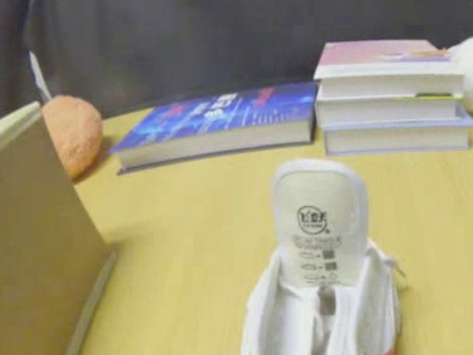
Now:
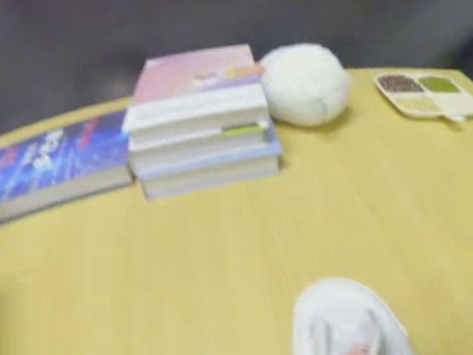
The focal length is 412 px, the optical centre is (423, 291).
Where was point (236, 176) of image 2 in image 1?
[425, 146]
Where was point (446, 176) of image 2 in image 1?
out of view
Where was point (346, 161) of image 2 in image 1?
out of view
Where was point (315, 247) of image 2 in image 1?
out of view
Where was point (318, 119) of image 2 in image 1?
out of view
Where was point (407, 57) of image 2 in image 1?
out of view
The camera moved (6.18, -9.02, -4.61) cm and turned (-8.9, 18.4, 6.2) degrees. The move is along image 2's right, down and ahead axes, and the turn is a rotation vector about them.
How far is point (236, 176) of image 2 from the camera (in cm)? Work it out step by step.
Match in image 1: (425, 146)
Lens distortion: too large to triangulate
Estimated depth ≈ 42.7 cm
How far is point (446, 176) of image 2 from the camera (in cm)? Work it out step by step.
Match in image 1: out of view, so can't triangulate
Estimated depth ≈ 51.9 cm
